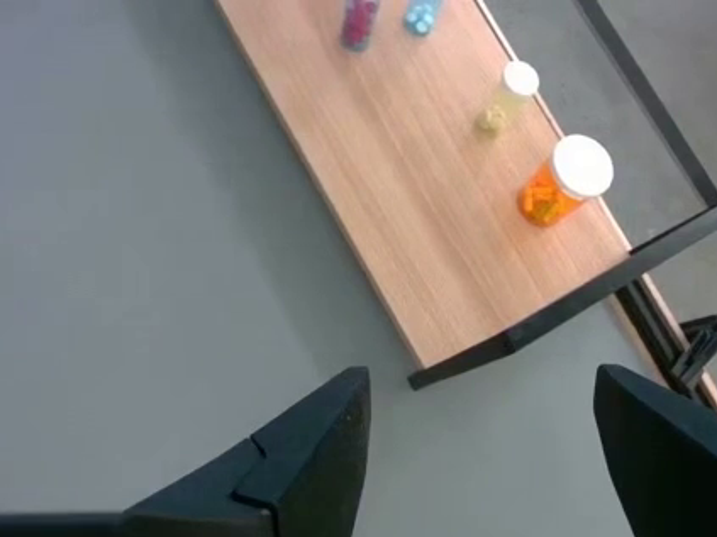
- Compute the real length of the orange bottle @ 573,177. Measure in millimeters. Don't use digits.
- seventy-one millimetres
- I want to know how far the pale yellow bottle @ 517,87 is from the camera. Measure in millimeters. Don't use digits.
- three hundred seventy-four millimetres
